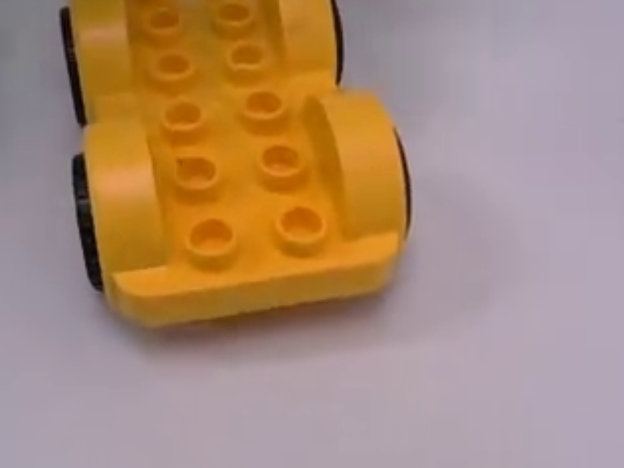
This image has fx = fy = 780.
Tell me how far it is between the spot at pixel (480, 131) and the spot at pixel (351, 173). (in centimeters) Number only.
6.5
Camera distance of the spot at pixel (480, 131) in centimeters? Number only.
19.3
Any idea how far the spot at pixel (551, 258) is from the spot at pixel (351, 116) in centimeters? Number only.
5.6
does the spot at pixel (92, 28) sit further than 10 cm away from the lens
(Y/N)
Y
Can you tell how far the spot at pixel (137, 114) is from the camera in centimeters? Number only.
15.8
If I'm looking through this camera, how far away is the spot at pixel (551, 258) in centimeters? Number only.
16.8
camera to the spot at pixel (351, 173) distance pls
(in centimeters) Number only.
13.9
How far apart are the spot at pixel (137, 114) and the spot at pixel (127, 328) in real space, point to point in centimeters? Number only.
4.4
